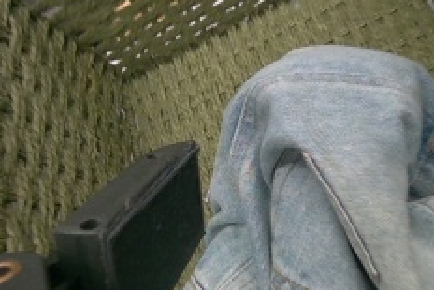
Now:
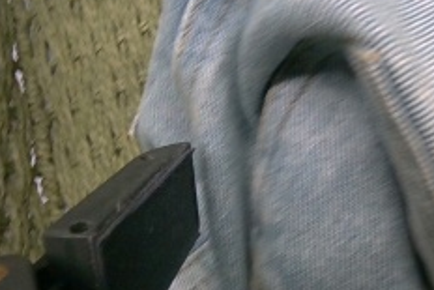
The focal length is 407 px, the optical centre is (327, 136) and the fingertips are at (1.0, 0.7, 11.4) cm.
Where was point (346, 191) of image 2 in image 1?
[311, 216]
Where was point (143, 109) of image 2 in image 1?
[213, 186]
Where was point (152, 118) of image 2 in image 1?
[218, 190]
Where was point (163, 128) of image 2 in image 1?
[225, 195]
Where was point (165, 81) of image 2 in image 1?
[224, 169]
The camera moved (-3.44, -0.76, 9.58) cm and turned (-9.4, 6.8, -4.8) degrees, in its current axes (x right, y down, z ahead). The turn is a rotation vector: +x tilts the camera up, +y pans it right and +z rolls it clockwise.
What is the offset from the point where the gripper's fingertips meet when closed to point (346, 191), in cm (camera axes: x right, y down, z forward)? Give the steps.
Match in image 1: (311, 216)
Lens distortion: small
Corrected for the turn = (311, 216) rotated by (9.4, -6.8, 4.8) degrees = (259, 145)
Shift in x = 259 − 346 = -87 px
Pixels from centre = 259 − 327 = -68 px
Depth = (focal length × move right − pixels from centre × move ahead) / shift = (407 × (-3.44) − (-68) × 9.58) / (-87) = (-1400.08 − (-651.44)) / (-87) = -748.64 / (-87) = 8.6 cm
Right of the camera = (x − centre x) × depth / focal length = (346 − 327) × 8.6 / 407 = 0.4 cm
Down from the camera = (y − centre y) × depth / focal length = (191 − 136) × 8.6 / 407 = 1.2 cm
From the fingertips = (right, down, depth) − fingertips = (0.4, 1.2, 8.6) − (1.0, 0.7, 11.4) = (-0.6, 0.5, -2.8) cm
Would closing now pinch that exact spot? maybe
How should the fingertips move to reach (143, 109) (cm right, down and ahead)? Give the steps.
Match in image 1: (213, 186)
Lens distortion: small, but the shift is too small to rely on once the turn is undone
Depth by eye ≈ 13.4 cm
Right of the camera = (x − centre x) × depth / focal length = (143 − 327) × 13.4 / 407 = -6.1 cm
Down from the camera = (y − centre y) × depth / focal length = (109 − 136) × 13.4 / 407 = -0.9 cm
From the fingertips = (right, down, depth) − fingertips = (-6.1, -0.9, 13.4) − (1.0, 0.7, 11.4) = (-7.1, -1.6, 2.0) cm
Would closing now pinch that exact spot? no
